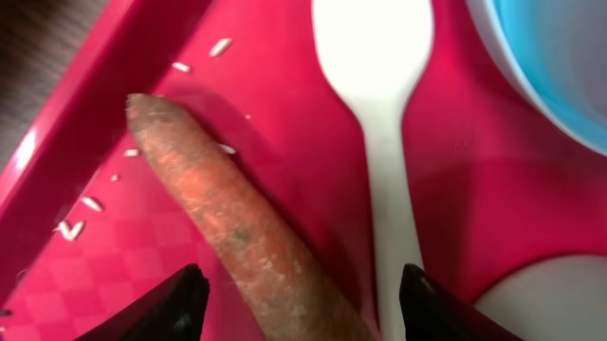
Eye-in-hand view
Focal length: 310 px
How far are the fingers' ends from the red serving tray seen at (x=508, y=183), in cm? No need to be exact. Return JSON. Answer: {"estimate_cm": 9}
